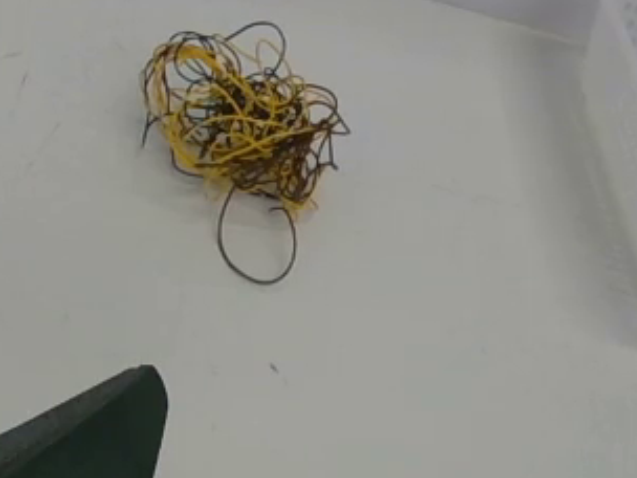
(1) Compare the depth of point (598, 76) and point (218, 223); which is closer to the camera?
Solution: point (218, 223)
(2) Taking depth into account, what's the distance between point (28, 382) and point (401, 395) (cm)? Digits only.
Solution: 20.1
(3) Along the viewing direction, how far away is point (214, 409) (cm)? Digits only.
Solution: 43.8
(4) Find the difference in distance from the camera, point (520, 131) versus point (28, 382). Answer in cm. Digits only.
Solution: 25.4
(5) Tell me the distance from the viewpoint to point (401, 395). Answer in cm. Digits only.
Solution: 47.2
(6) what depth is point (577, 426) at
Answer in cm. Digits only.
Solution: 48.6
(7) Now find how far point (218, 223) is from point (214, 409). Answer in cm. Digits only.
Solution: 13.6
